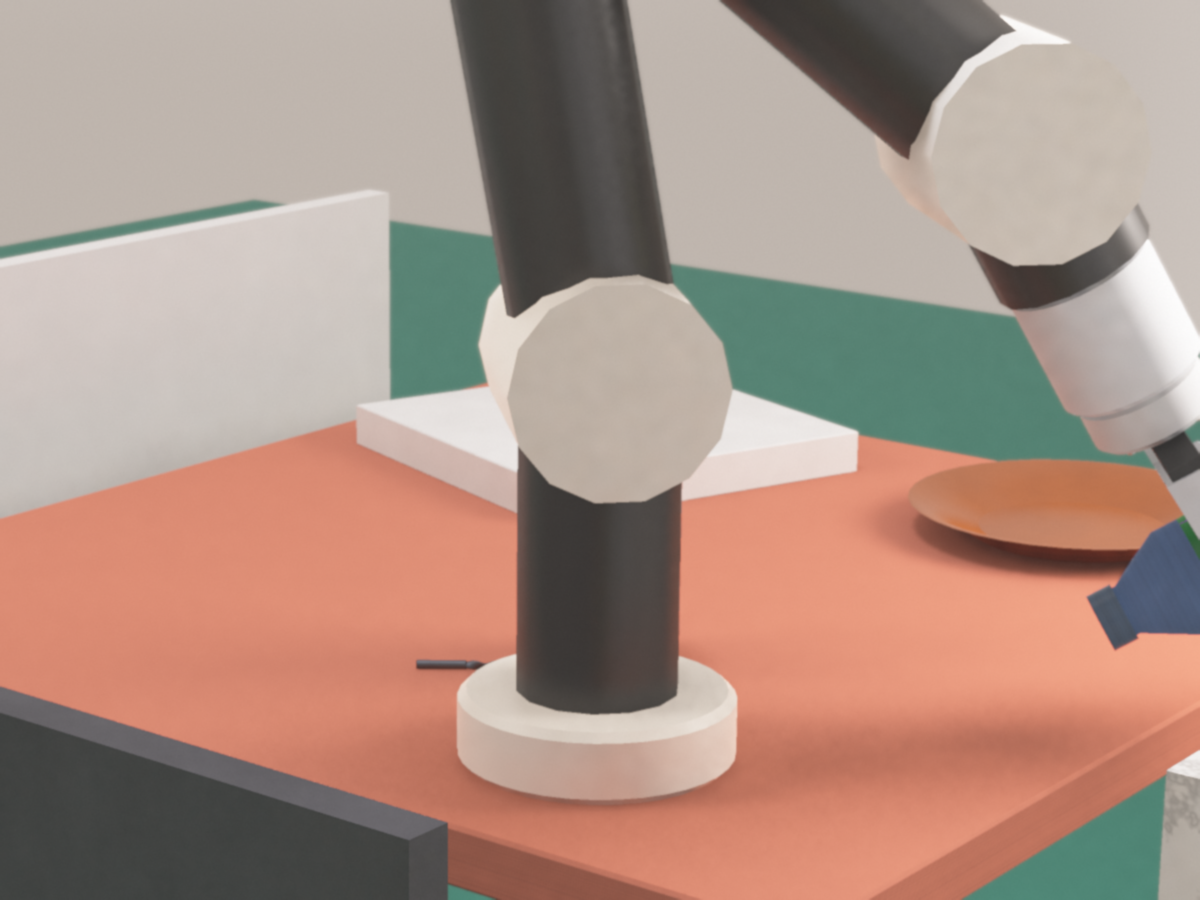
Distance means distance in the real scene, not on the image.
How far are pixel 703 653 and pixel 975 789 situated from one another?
22.8 cm

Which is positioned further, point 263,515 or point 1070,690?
point 263,515

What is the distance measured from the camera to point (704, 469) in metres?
1.860

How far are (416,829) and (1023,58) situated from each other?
0.498m

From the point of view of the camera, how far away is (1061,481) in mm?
1867

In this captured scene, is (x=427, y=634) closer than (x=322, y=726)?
No

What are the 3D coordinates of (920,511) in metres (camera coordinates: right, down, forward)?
(0.190, 0.037, 1.766)

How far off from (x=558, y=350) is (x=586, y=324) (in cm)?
1.7

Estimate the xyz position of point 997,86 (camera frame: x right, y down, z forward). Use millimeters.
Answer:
(174, -159, 1305)

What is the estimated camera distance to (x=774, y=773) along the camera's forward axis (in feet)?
4.580

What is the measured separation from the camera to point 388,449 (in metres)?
1.947

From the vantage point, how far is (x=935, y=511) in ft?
5.853

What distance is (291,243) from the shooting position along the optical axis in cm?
217.6

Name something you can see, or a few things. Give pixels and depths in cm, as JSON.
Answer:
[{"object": "plate", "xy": [1050, 507], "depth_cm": 183.8}]

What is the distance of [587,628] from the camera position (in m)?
1.358

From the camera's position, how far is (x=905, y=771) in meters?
1.401

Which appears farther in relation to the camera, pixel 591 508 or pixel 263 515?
pixel 263 515

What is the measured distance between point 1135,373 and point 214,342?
3.025ft
